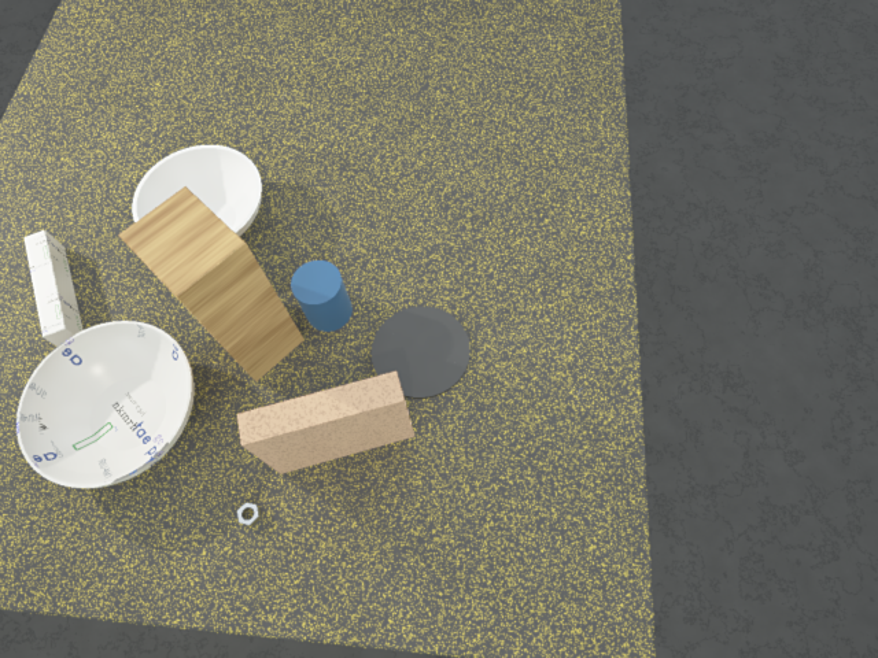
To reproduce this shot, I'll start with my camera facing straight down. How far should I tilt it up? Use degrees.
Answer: 25
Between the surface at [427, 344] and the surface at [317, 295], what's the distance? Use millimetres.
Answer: 109
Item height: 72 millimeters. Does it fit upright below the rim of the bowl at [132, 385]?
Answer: no
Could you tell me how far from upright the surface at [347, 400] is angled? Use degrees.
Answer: 90
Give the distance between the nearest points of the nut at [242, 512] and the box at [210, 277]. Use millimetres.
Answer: 109
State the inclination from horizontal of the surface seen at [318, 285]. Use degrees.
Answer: 0
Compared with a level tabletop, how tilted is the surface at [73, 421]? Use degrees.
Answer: 31
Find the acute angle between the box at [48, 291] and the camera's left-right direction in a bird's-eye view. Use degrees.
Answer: 65
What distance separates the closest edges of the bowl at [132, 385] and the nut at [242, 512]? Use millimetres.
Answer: 75
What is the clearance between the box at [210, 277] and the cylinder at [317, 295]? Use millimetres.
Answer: 14
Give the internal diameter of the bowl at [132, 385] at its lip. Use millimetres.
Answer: 141
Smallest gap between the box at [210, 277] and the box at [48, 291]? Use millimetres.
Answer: 119
